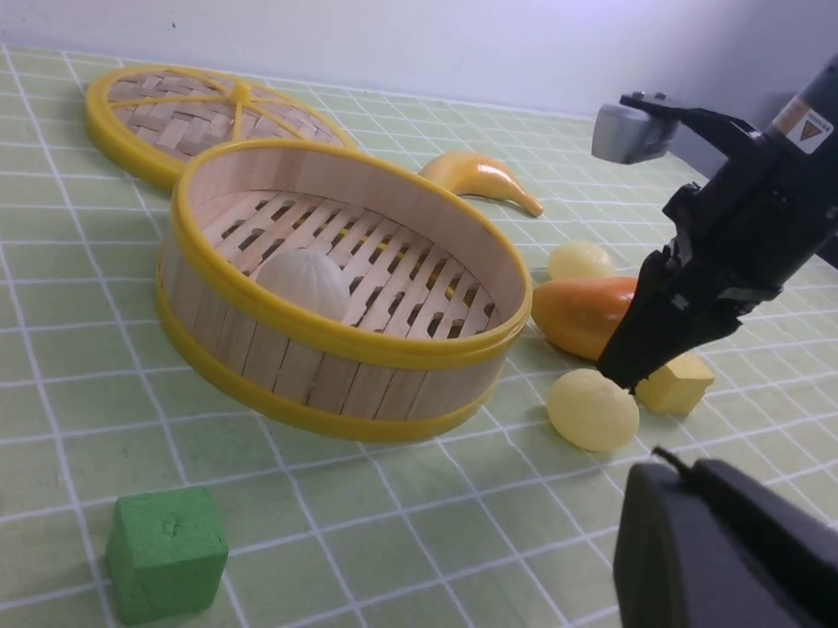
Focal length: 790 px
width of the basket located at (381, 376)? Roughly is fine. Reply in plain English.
I'd estimate 0.19 metres.

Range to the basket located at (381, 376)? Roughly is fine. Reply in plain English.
The depth is 0.38 metres.

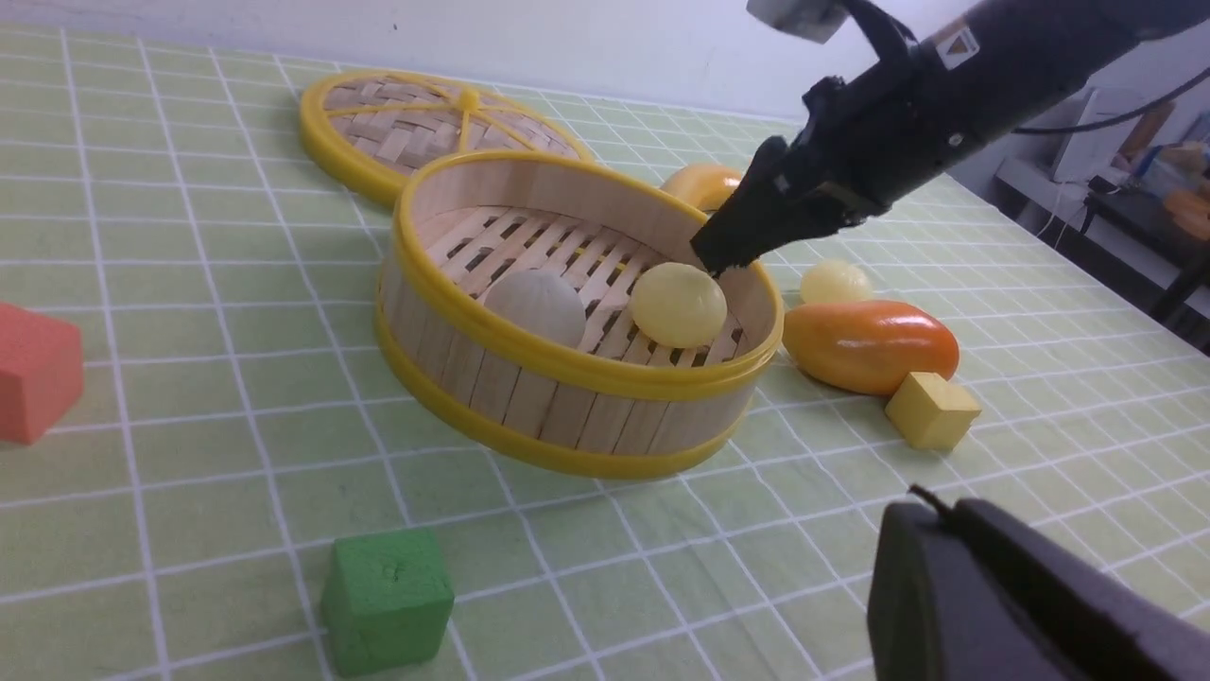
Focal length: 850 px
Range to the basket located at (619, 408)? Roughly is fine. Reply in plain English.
The depth is 0.38 metres.

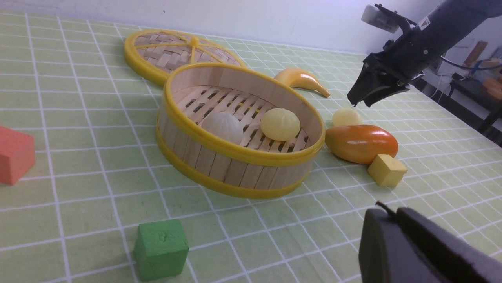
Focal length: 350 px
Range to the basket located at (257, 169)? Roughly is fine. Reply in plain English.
The depth is 0.38 metres.

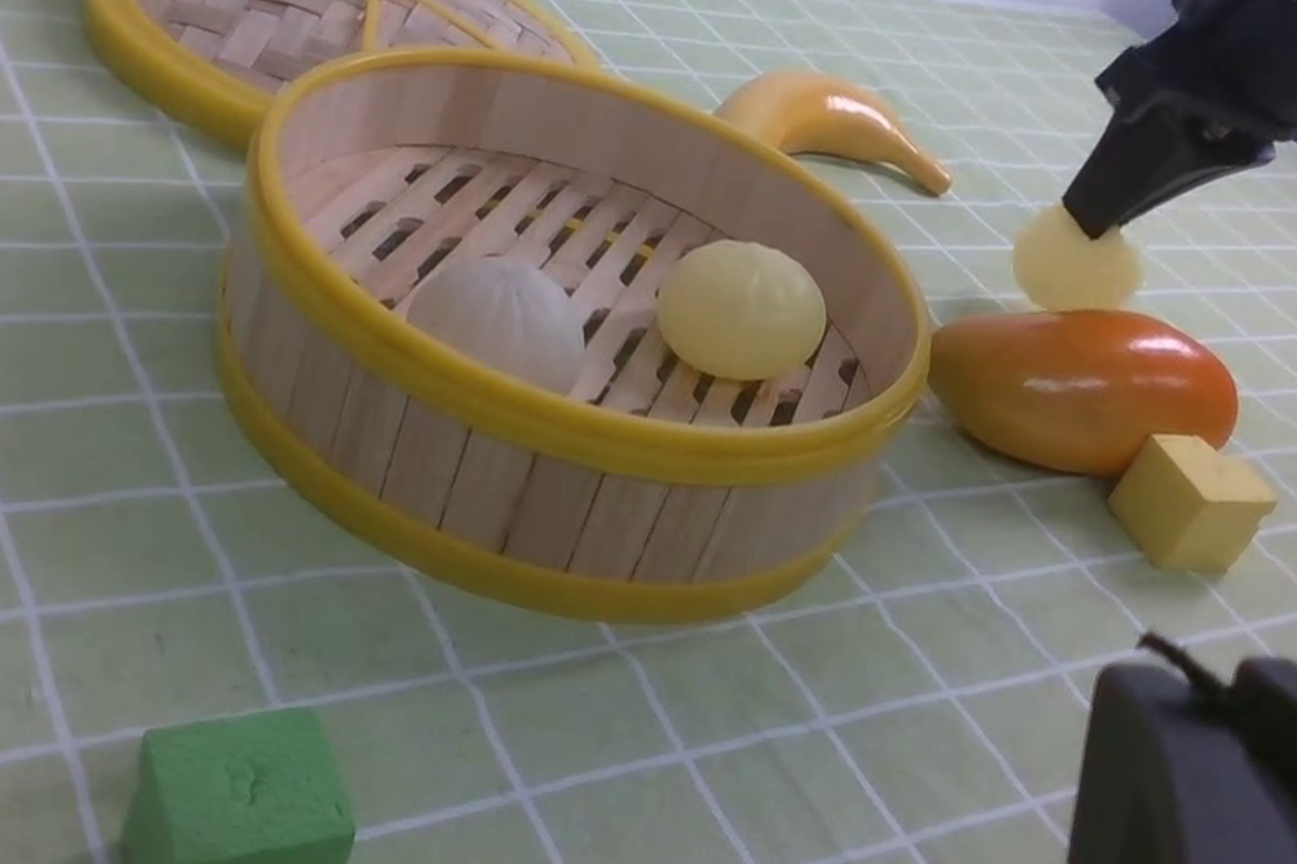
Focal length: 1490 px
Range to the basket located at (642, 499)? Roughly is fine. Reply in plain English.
The depth is 0.38 metres.

